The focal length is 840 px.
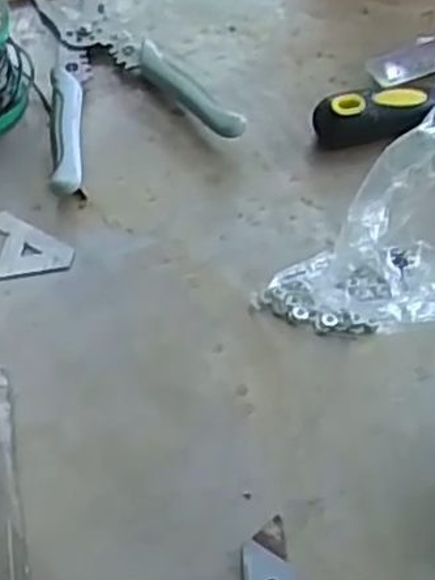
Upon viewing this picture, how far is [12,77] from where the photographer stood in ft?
1.925

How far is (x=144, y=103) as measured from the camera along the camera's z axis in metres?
0.590

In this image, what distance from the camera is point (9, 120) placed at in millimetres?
577

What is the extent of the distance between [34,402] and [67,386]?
20 millimetres

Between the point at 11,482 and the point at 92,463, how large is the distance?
0.044 metres

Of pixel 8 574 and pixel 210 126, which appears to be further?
pixel 210 126

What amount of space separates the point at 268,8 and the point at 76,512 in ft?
1.335

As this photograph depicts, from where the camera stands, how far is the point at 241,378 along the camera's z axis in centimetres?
47.7

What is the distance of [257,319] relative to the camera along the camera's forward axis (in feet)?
1.646

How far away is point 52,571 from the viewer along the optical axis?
0.415m

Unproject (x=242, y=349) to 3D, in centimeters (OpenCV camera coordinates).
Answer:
(1.4, 3.5, 48.9)

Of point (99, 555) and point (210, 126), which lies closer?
point (99, 555)

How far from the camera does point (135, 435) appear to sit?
456mm

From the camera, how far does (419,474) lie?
1.471ft

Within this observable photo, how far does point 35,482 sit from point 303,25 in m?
0.391

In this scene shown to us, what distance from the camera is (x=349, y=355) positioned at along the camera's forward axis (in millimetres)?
491

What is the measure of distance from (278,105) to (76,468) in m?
0.289

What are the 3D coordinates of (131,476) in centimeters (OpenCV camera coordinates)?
(-4.6, 10.0, 44.4)

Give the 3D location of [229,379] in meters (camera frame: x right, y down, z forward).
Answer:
(0.007, 0.051, 0.477)

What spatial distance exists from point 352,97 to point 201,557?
0.309 meters
